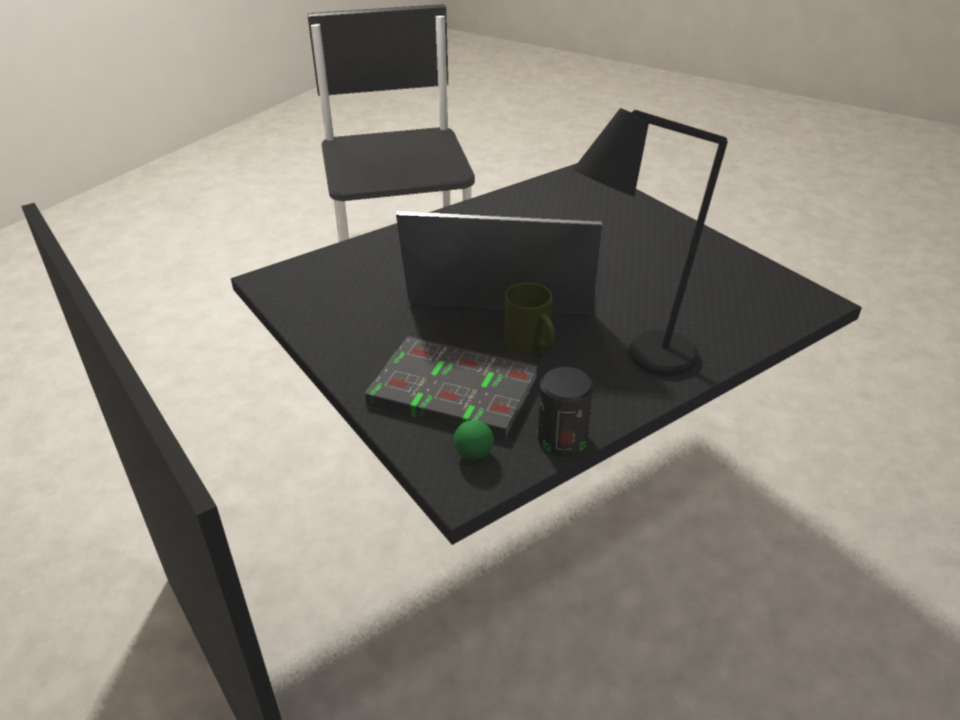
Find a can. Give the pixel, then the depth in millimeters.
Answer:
(564, 410), 1118 millimeters

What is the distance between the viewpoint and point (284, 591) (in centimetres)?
184.4

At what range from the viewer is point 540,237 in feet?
4.333

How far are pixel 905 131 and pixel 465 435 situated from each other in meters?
3.568

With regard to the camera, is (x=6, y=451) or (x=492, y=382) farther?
(x=6, y=451)

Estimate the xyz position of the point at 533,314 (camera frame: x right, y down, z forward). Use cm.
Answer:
(8.6, -7.3, 131.2)

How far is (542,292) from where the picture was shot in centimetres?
136.2

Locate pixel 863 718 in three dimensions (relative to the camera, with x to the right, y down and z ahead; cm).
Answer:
(75.0, 70.1, 160.2)

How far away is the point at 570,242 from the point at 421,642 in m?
0.934

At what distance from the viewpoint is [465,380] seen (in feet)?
4.185

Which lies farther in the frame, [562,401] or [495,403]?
[495,403]

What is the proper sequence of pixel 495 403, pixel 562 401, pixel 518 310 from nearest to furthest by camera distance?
pixel 562 401, pixel 495 403, pixel 518 310

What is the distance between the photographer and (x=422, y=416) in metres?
1.237

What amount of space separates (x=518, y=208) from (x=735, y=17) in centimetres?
305.3

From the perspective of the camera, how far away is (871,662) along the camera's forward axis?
169.6cm

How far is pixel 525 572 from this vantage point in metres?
1.880

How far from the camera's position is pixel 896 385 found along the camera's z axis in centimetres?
239.3

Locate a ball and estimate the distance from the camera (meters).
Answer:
(473,440), 1.133 meters

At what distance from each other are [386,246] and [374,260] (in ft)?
0.186
